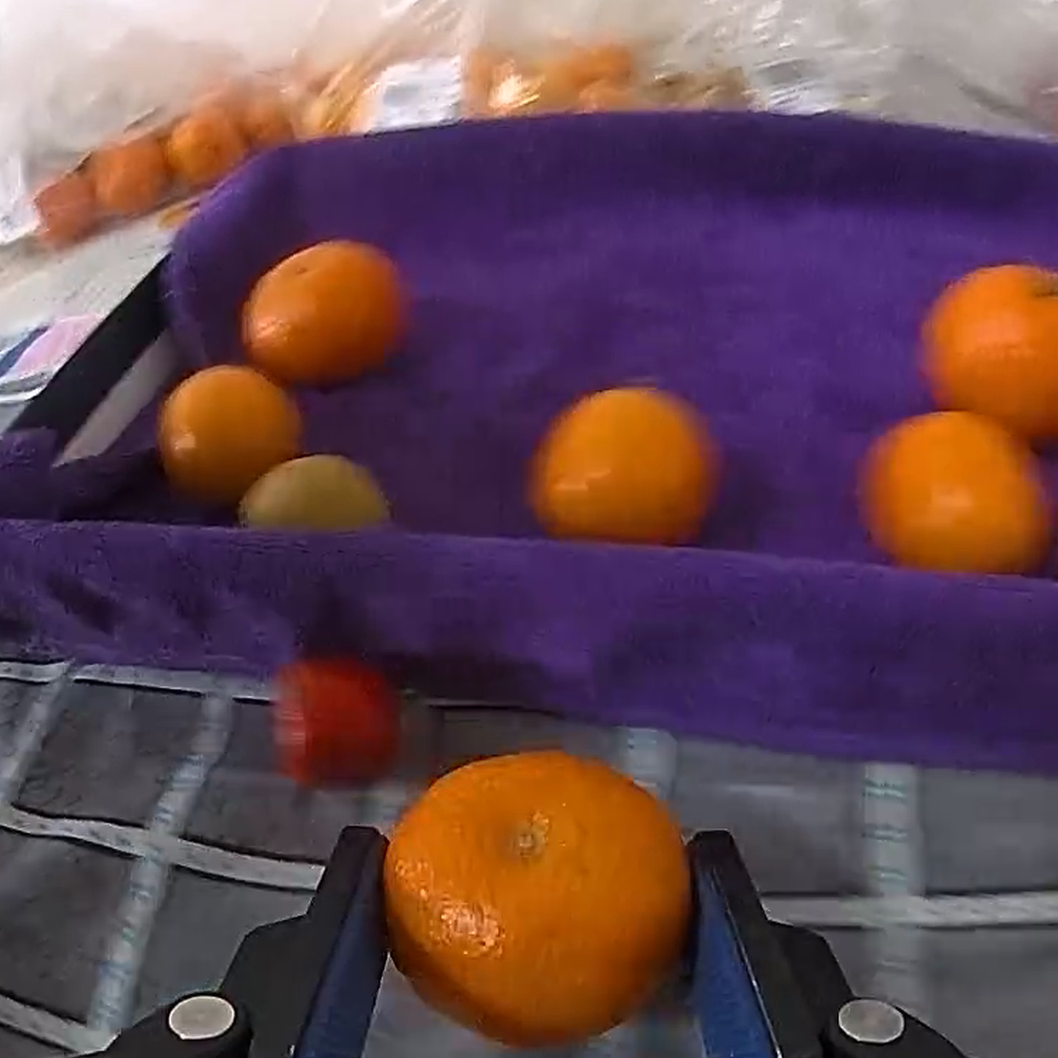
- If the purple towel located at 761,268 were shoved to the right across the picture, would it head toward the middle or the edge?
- the edge
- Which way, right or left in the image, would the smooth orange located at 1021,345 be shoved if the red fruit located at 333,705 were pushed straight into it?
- right
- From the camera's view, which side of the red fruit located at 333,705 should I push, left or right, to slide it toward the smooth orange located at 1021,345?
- left
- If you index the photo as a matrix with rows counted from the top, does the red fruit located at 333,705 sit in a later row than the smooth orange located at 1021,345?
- yes
